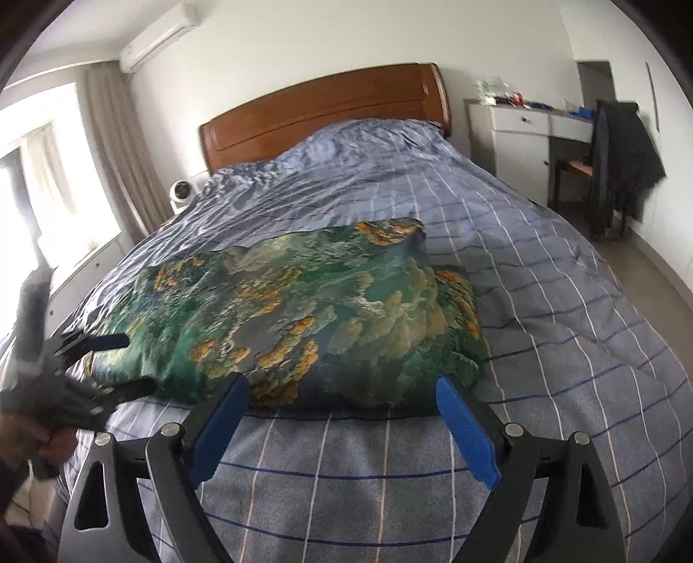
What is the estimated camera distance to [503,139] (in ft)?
3.622

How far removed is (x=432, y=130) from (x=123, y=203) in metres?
2.452

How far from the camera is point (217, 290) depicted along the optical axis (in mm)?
297

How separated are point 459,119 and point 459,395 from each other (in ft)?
6.696

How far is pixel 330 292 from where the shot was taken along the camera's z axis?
23.9cm

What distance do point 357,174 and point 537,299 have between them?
0.836 m

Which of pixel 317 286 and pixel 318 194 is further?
pixel 318 194

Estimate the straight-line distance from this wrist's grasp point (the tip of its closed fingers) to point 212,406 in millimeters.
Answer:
66

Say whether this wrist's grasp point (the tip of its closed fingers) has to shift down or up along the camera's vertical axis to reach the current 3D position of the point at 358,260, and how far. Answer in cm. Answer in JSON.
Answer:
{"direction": "up", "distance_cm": 7.8}

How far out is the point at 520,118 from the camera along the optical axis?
98.1cm

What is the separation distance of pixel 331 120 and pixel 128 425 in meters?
1.832

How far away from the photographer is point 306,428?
19.8 centimetres

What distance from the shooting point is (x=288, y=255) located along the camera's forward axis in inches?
13.04

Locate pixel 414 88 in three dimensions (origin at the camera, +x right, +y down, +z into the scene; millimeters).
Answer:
(476, -1364, 1269)

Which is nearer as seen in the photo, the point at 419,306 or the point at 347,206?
the point at 419,306

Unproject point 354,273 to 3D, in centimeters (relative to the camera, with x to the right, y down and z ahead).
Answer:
(1.3, -2.5, 26.0)

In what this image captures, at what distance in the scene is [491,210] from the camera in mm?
411

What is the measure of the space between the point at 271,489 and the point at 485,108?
5.947 ft

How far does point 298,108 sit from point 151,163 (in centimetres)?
158.6

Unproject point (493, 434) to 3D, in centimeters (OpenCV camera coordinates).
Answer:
(4.9, 4.4, 6.7)

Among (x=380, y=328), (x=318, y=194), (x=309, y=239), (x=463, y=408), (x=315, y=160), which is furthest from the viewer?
(x=315, y=160)

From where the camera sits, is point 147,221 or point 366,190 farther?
point 147,221

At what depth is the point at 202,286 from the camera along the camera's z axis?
1.034 feet

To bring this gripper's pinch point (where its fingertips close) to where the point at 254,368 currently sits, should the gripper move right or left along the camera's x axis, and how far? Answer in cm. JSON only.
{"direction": "left", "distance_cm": 6.7}

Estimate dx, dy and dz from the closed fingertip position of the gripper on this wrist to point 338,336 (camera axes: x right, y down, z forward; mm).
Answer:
(-3, -9, 64)

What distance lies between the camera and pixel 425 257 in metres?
0.263

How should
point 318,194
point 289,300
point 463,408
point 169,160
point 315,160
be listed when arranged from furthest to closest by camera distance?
point 169,160 > point 315,160 > point 318,194 > point 289,300 > point 463,408
